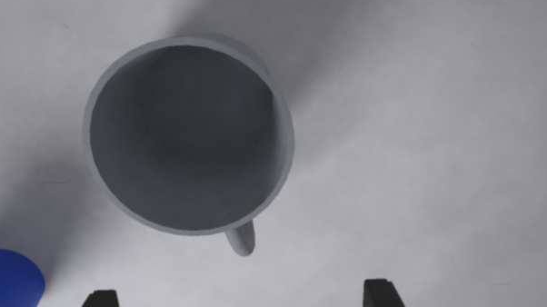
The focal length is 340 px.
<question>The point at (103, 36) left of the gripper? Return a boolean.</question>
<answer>True</answer>
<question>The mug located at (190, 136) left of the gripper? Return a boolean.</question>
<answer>True</answer>
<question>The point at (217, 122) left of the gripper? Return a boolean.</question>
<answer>True</answer>
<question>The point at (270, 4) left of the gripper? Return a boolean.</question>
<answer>False</answer>
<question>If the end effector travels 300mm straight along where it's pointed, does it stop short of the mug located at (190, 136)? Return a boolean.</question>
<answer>False</answer>
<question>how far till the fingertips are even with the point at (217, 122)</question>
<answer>Roughly 125mm.</answer>
